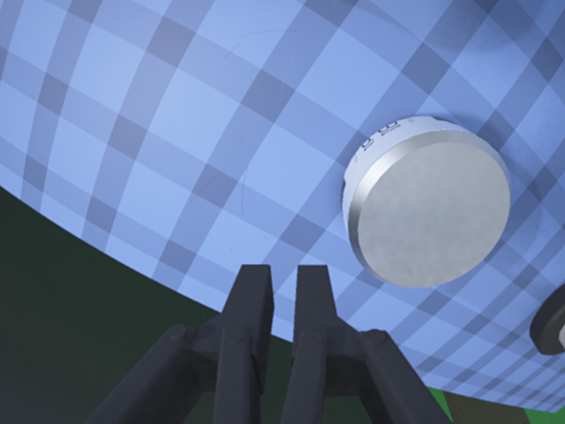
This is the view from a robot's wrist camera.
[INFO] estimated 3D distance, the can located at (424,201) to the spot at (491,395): 0.306 metres
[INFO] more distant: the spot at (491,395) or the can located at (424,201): the spot at (491,395)
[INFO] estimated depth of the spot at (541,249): 0.189 metres
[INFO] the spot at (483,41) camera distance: 0.131 metres
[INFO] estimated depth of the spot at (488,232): 0.143 metres
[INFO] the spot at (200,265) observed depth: 0.200 metres
